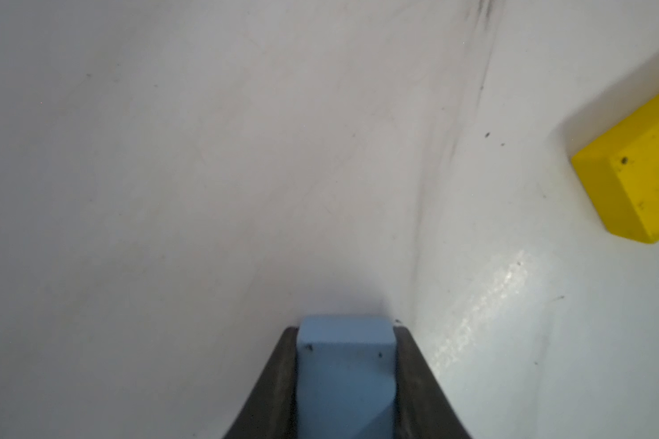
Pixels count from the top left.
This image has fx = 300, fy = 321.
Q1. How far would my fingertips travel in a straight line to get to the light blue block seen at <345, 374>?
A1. 1.3 cm

